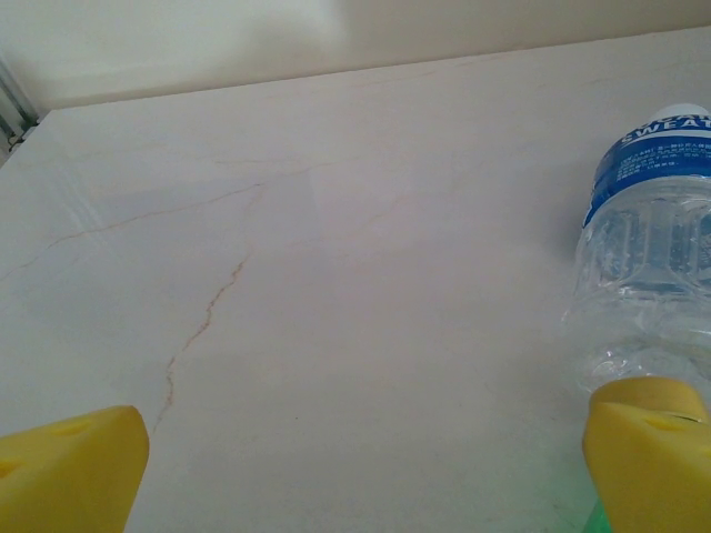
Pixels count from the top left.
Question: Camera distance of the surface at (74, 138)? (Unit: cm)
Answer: ~35.4 centimetres

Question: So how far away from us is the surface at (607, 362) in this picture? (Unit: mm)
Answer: ~158 millimetres

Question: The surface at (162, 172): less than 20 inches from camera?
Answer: yes

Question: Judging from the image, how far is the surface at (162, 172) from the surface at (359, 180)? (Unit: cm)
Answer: ~14.2 centimetres

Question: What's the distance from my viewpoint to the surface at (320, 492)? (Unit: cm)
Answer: ~15.1 centimetres

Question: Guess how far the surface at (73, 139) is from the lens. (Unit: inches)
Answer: ~13.9 inches

